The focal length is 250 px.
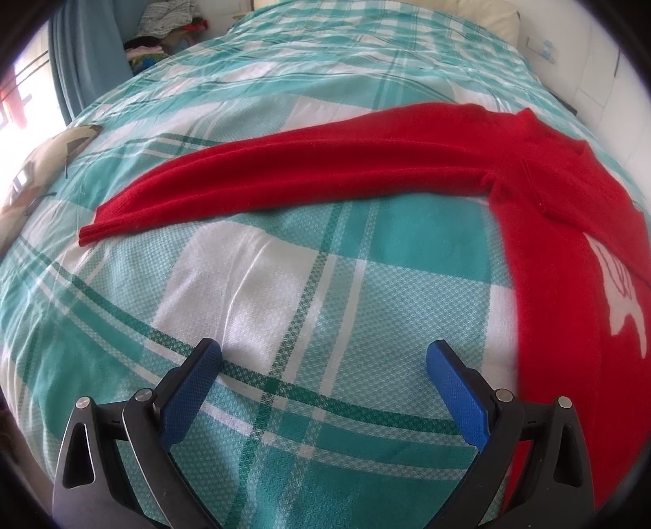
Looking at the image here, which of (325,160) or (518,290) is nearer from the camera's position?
(518,290)

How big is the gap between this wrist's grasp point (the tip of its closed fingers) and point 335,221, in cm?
6.7

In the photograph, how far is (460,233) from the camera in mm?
138

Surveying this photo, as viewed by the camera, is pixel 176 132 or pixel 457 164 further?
pixel 176 132

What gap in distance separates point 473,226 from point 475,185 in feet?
0.13

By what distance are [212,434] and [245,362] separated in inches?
1.45

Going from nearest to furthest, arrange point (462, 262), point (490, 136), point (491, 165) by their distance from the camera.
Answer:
point (462, 262) < point (491, 165) < point (490, 136)

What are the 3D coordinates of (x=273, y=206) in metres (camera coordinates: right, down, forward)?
(-0.031, -0.040, 0.153)

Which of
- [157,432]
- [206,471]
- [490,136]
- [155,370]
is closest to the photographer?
[157,432]

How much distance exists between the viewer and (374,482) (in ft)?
0.23

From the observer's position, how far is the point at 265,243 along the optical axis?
133 millimetres

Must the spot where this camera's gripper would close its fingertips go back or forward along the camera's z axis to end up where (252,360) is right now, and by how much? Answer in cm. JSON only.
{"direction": "back", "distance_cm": 3.0}

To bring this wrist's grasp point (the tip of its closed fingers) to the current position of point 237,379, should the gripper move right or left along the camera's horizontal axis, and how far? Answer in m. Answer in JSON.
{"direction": "left", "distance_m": 0.036}

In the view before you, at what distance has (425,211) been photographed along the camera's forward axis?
0.487 ft

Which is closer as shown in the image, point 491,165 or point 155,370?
point 155,370

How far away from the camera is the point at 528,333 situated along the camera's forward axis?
99 millimetres

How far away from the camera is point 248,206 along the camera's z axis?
0.15m

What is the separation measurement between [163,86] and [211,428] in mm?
617

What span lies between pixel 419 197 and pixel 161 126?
11.61 inches

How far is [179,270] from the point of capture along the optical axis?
0.12 metres

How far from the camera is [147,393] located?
62 millimetres

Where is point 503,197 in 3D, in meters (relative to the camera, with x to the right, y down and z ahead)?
(0.136, -0.055, 0.148)

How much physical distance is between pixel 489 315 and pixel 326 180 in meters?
0.13

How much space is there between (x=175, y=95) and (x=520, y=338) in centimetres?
52.2

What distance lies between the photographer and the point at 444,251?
0.13 metres

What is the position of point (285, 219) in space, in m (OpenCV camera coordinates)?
(-0.023, -0.031, 0.151)

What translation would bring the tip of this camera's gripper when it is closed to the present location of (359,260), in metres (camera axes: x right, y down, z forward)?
(0.020, -0.040, 0.003)
